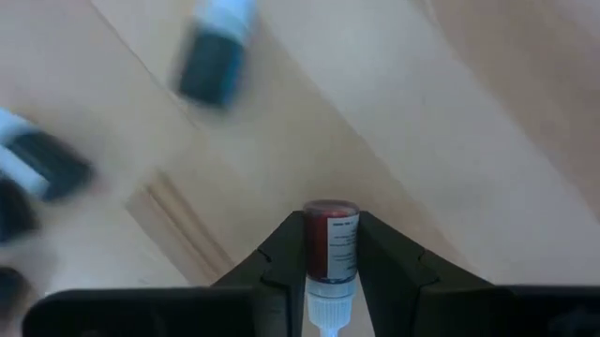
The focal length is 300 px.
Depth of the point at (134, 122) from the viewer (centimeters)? 11.9
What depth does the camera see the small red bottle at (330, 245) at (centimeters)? 9.2
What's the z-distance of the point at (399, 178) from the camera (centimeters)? 11.2
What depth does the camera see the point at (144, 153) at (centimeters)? 12.0
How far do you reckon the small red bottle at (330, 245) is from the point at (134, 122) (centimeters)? 9.0
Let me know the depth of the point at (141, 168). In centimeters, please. 12.1
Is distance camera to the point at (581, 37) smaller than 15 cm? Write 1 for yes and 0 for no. 1
